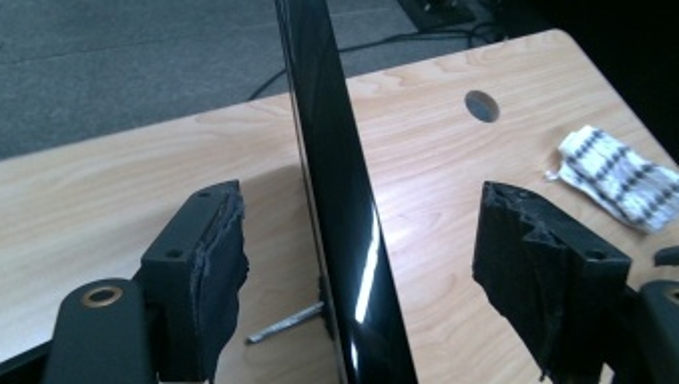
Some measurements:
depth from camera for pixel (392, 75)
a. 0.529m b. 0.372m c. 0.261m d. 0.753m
a
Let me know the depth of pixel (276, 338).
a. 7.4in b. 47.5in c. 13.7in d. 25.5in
c
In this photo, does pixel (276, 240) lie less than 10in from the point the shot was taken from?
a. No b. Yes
a
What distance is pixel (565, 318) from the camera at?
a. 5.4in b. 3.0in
b
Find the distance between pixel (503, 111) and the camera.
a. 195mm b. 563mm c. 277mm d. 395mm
b
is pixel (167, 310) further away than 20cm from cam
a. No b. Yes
a
